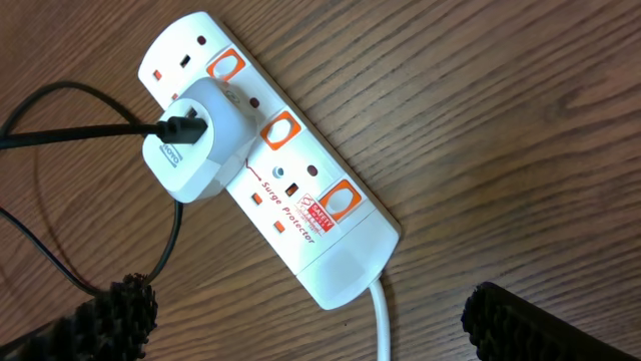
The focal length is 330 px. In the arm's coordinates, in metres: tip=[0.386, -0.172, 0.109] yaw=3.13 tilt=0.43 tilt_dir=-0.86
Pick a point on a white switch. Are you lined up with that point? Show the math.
White switch: pixel (339, 202)
Spot straight below the gripper: (366, 223)
Offset right in the image ≈ -0.016 m
Offset up in the image ≈ 0.012 m
Image right, in the arm's axes = (cos(yaw), sin(yaw)) = (cos(3.13), sin(3.13)) = (-1.000, 0.012)
Image up, in the arm's axes = (-sin(yaw), cos(yaw)) = (-0.012, -1.000)
Move = offset right × image right + offset up × image up = -0.016 × (-1.000, 0.012) + 0.012 × (-0.012, -1.000) = (0.016, -0.012) m
Goal = tip + move = (0.386, -0.172) + (0.016, -0.012) = (0.402, -0.184) m
Distance to move = √(0.016² + (-0.012)²) = 0.02000 m
Lined up (within 0.02 m)? 0.02000 ≥ 0.02, so no
